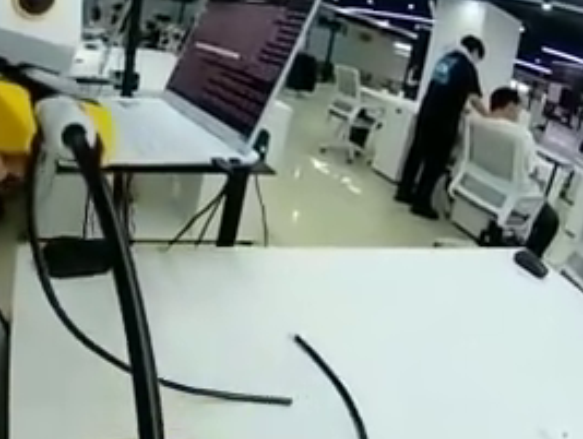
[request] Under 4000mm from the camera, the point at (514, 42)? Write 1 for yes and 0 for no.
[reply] 0
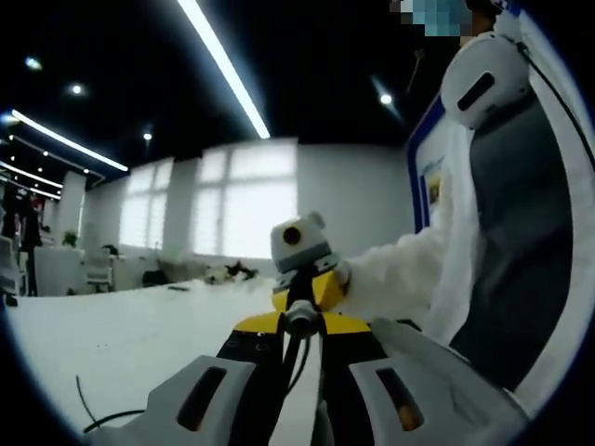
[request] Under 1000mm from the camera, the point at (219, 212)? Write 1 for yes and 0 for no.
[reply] 0
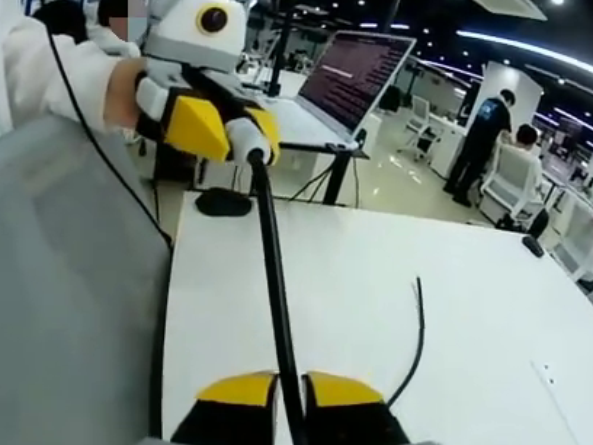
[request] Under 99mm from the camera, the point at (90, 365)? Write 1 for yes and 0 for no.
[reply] 0
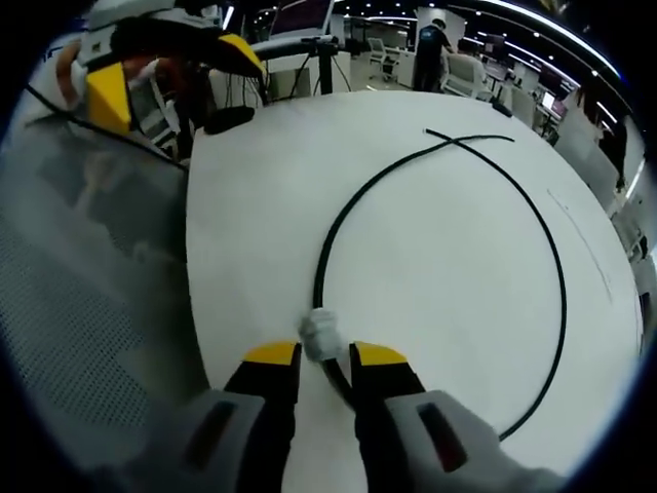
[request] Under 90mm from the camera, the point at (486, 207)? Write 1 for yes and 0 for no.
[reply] 0
